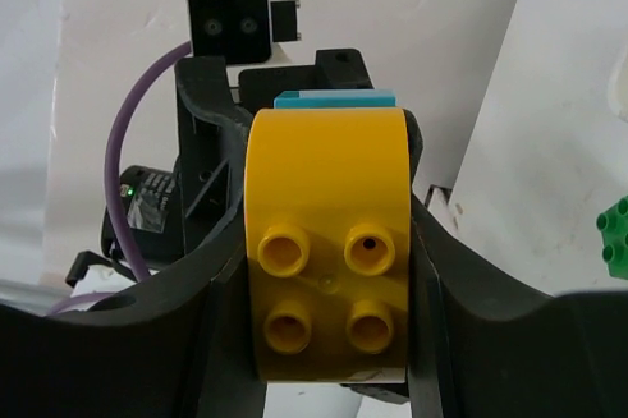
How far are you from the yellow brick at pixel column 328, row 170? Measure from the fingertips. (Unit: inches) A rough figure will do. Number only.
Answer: 2
